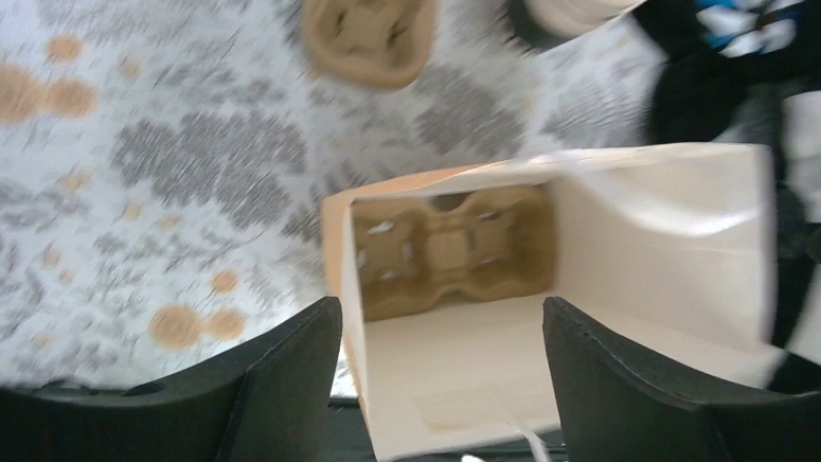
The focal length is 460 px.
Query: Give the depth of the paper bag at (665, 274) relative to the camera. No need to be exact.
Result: approx. 30 centimetres
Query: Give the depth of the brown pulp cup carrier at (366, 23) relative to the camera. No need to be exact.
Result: approx. 40 centimetres
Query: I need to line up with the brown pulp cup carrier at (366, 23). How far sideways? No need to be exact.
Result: 7 centimetres left
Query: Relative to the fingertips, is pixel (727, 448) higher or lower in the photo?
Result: lower
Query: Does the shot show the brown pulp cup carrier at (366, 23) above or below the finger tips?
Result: above
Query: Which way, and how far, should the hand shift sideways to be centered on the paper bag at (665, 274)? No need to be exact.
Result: 15 centimetres right
